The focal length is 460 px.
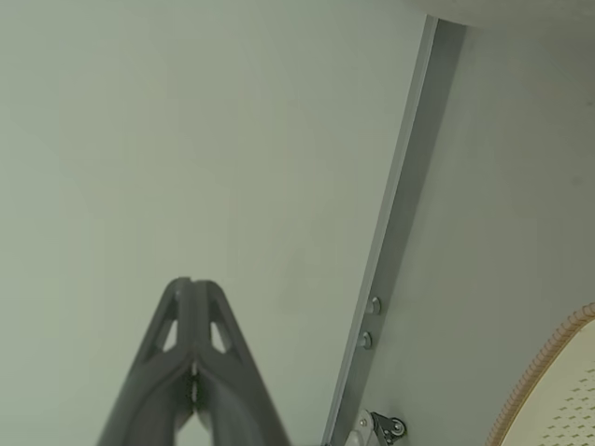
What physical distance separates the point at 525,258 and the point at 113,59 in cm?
60.2

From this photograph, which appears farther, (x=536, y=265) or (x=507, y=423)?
(x=536, y=265)

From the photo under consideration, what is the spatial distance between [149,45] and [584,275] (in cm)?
59.1

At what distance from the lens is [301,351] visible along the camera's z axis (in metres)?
0.927

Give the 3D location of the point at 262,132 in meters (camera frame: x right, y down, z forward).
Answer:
(-0.054, -0.137, 0.710)

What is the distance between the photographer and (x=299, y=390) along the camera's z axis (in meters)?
0.975

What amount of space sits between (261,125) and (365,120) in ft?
0.517

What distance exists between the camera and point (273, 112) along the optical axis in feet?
2.301

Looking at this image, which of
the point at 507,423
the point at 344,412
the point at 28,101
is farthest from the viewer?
the point at 344,412

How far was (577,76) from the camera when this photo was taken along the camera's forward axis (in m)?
0.603

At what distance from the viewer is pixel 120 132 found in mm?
650

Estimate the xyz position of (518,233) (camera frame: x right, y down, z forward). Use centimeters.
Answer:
(27.8, 1.6, 67.6)

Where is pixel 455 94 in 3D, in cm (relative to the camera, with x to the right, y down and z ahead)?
(22.4, -18.7, 76.0)

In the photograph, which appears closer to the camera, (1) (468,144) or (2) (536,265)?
(2) (536,265)

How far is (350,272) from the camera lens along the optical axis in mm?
869

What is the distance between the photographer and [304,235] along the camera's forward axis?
80.8cm

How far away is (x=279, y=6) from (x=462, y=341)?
1.833 feet

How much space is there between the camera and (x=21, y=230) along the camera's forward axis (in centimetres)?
65.8

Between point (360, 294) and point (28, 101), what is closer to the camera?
point (28, 101)

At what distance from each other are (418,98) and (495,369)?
1.317ft

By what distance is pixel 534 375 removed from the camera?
0.435m

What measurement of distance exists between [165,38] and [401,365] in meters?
0.714

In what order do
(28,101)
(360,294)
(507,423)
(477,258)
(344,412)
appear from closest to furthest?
(507,423)
(28,101)
(477,258)
(360,294)
(344,412)
